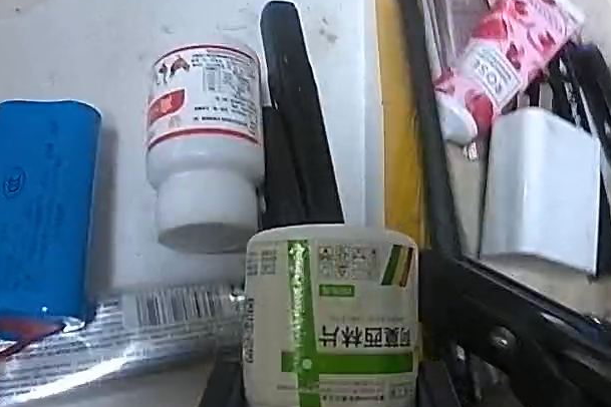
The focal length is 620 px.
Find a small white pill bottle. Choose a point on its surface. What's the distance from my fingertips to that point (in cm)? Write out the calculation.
Where the fingertips would meet: at (329, 372), depth ~ 13.1 cm
Small white pill bottle: at (203, 140), depth ~ 16.7 cm
Ahead = object depth - fingertip depth = 16.7 - 13.1 = 3.6 cm
Right of the fingertips ~ -3.5 cm
Down from the fingertips ~ -5.4 cm
Distance = sqrt(ahead**2 + right**2 + down**2) = sqrt(3.6**2 + (-3.5)**2 + (-5.4)**2) = 7.4 cm
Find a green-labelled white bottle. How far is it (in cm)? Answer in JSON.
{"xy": [331, 331], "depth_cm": 10.1}
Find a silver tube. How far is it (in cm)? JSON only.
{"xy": [95, 356], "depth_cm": 15.6}
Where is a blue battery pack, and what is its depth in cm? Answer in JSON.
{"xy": [32, 221], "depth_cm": 14.9}
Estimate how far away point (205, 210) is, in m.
0.164
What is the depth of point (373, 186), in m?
0.217
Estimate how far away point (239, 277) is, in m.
0.189
